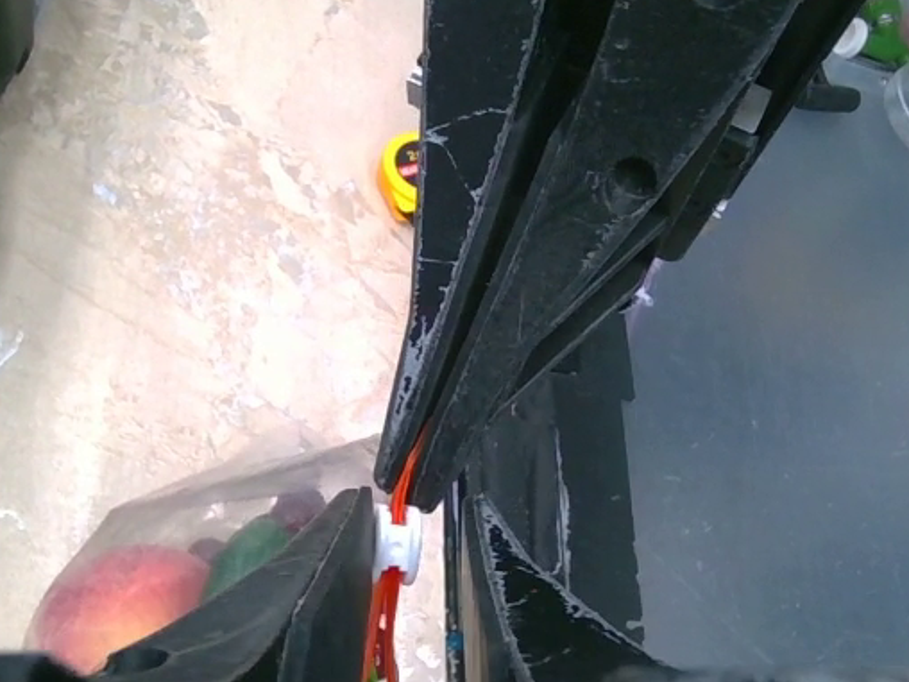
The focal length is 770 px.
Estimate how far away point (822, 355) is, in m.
0.607
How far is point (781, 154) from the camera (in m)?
0.679
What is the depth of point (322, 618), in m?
0.101
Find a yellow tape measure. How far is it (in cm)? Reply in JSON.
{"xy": [399, 154], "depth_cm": 50.9}
